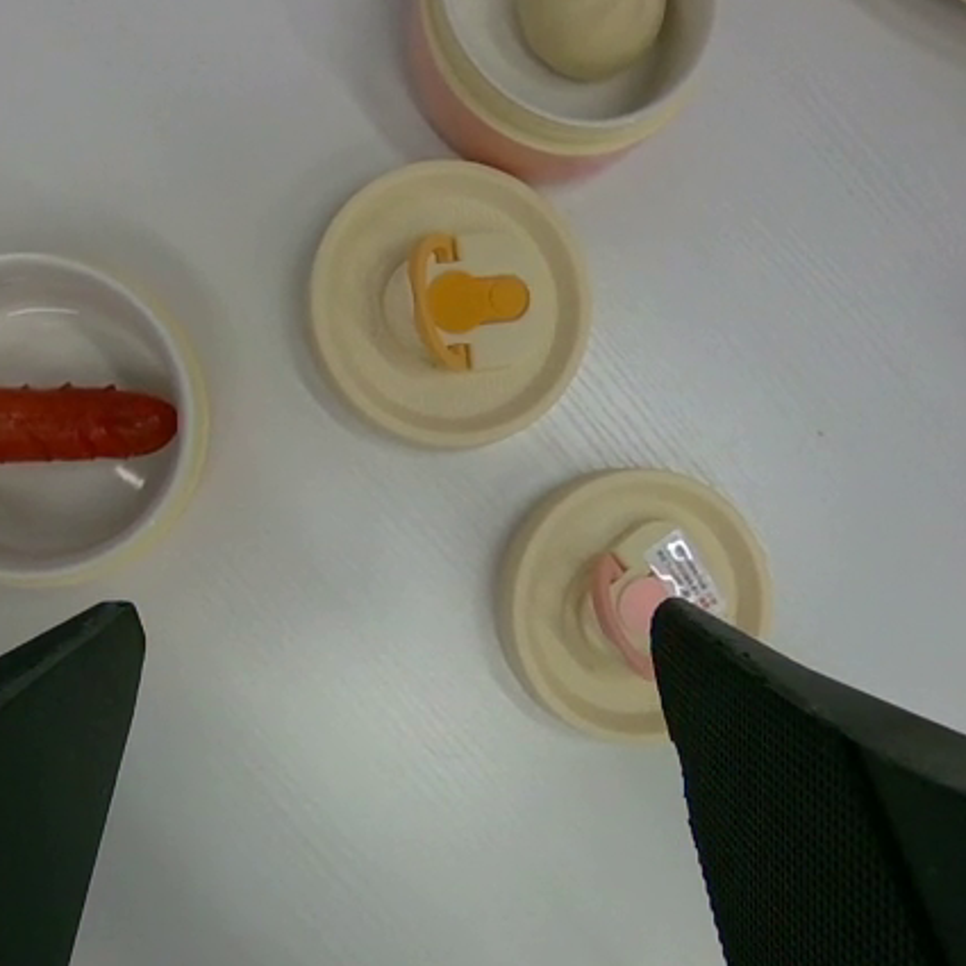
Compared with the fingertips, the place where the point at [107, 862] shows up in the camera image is lower.
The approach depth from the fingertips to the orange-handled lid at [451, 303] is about 20.8cm.
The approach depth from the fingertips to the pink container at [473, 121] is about 24.9cm.
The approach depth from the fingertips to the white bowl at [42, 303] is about 18.6cm.
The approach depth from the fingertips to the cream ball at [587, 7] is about 27.9cm.
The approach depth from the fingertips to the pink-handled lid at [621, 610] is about 12.2cm.
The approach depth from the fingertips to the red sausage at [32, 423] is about 13.5cm.
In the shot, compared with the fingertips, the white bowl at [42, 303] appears higher.
